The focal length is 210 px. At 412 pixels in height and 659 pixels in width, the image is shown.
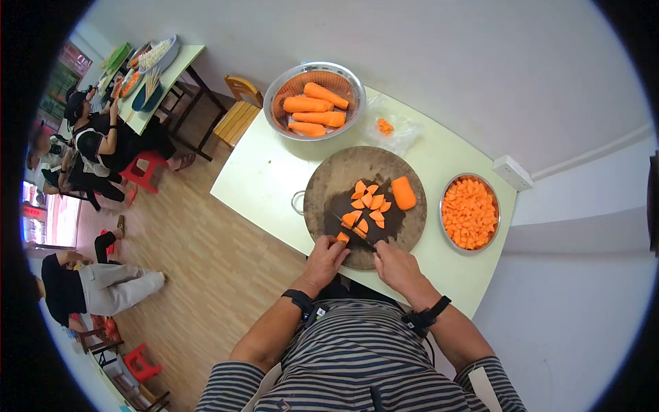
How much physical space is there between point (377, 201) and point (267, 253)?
893 mm

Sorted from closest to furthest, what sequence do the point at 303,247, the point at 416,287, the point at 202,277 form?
the point at 416,287
the point at 303,247
the point at 202,277

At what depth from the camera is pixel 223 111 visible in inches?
46.59

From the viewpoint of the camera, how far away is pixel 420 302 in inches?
14.00

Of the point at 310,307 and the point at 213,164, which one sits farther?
the point at 213,164

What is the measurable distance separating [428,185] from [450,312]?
0.376 m

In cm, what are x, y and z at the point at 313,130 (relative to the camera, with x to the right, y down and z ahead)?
(-8.9, -21.1, 57.9)

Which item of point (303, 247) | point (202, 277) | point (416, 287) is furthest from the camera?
point (202, 277)

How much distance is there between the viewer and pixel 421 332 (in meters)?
0.363

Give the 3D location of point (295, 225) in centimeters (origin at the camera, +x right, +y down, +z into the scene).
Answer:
(-13.0, 5.8, 55.0)

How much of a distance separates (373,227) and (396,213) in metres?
0.074

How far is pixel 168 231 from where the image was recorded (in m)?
1.192

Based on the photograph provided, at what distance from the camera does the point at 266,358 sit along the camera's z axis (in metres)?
0.266

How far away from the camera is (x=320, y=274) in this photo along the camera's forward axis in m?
0.447

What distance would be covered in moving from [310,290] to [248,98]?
51.75 inches

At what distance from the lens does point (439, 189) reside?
59.3 cm

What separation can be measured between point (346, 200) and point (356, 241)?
111mm

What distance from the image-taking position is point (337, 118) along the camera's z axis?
0.579m

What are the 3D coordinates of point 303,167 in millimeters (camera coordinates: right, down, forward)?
(-118, -105, 597)

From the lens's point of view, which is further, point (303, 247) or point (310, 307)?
point (303, 247)

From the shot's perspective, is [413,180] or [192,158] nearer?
[413,180]

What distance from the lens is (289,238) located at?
546 millimetres

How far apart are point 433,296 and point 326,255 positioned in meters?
0.244
